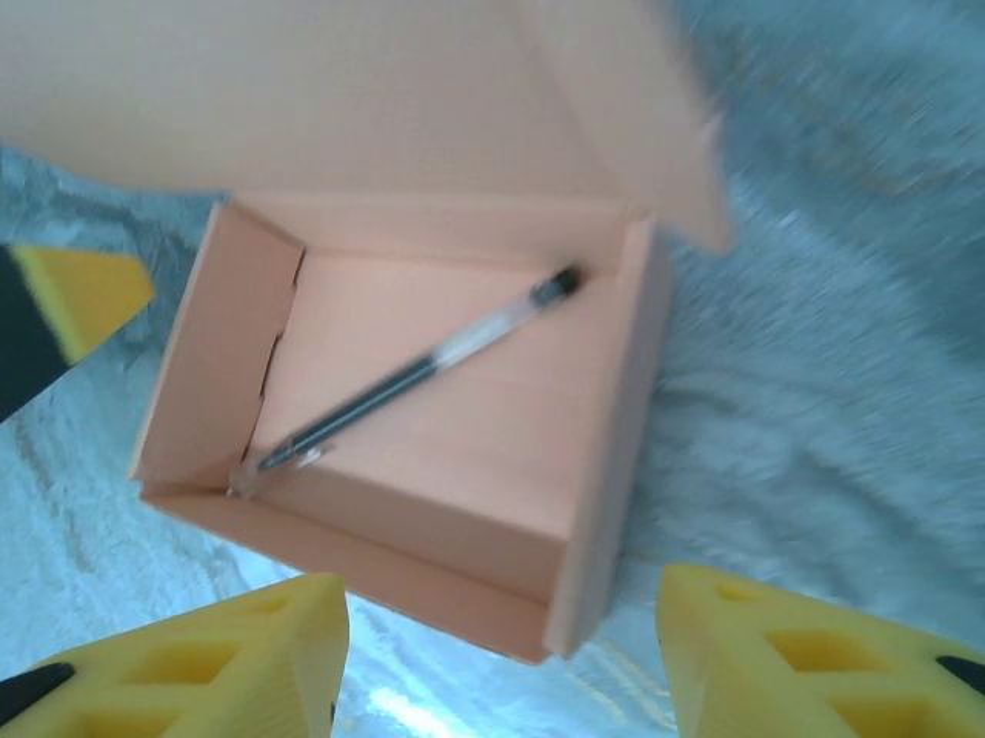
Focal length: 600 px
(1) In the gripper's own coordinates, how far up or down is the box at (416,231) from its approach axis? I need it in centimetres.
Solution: Up 3.1 centimetres
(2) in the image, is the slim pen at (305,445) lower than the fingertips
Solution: No
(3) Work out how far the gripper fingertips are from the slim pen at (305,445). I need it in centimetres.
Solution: Approx. 14.0 centimetres
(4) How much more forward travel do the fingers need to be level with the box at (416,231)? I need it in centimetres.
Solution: Approx. 11.8 centimetres
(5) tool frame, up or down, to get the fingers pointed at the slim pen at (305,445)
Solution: Down
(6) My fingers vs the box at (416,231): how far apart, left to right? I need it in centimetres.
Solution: Left 2.5 centimetres
